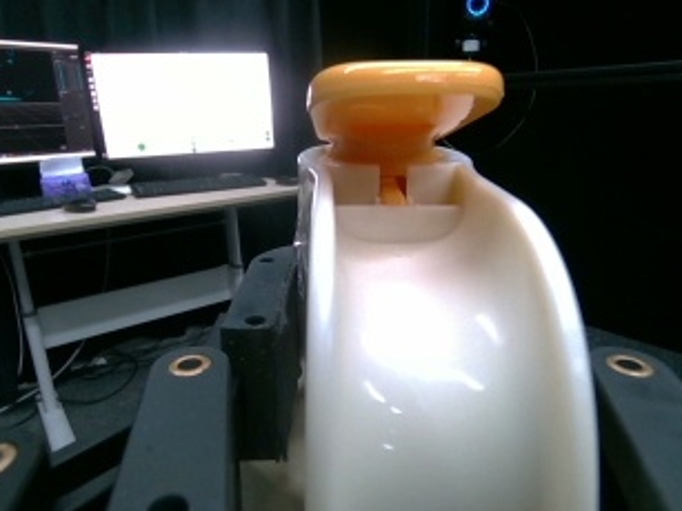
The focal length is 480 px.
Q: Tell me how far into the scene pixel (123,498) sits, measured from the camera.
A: 1.9 inches
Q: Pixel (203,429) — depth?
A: 2.3 inches
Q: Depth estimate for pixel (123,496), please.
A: 1.9 inches
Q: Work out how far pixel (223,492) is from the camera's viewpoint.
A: 2.0 inches
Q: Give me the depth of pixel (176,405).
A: 2.5 inches
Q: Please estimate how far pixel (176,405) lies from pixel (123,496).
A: 0.6 inches
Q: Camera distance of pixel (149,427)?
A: 2.3 inches
